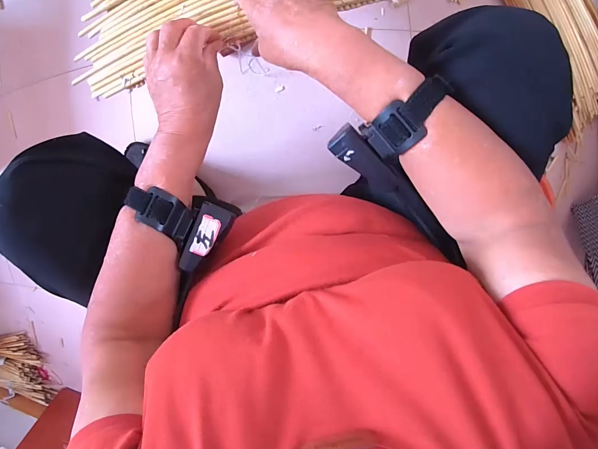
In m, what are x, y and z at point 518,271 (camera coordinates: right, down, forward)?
(0.154, 0.034, 0.204)

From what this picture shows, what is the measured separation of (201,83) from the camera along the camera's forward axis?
0.977 feet

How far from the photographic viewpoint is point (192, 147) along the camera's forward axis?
0.312 m

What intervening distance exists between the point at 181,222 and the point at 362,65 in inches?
8.45

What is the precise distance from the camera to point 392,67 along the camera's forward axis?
24.1 cm

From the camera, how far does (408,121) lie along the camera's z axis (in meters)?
0.246

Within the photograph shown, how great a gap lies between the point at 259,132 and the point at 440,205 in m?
0.475

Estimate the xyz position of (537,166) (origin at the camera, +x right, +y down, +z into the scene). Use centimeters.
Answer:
(24.3, -5.5, 28.4)

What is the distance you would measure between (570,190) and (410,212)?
2.323 ft

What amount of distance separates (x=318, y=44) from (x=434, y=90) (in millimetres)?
100

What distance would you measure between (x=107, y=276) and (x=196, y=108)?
0.589ft

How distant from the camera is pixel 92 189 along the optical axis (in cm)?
34.1

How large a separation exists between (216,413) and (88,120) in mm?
747

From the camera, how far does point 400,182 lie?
0.296m

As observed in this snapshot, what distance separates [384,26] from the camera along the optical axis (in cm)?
58.6

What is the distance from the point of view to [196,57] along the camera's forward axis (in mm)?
284

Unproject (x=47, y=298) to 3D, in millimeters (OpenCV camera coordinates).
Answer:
(-771, 242, 840)

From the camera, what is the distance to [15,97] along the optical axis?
2.051 ft
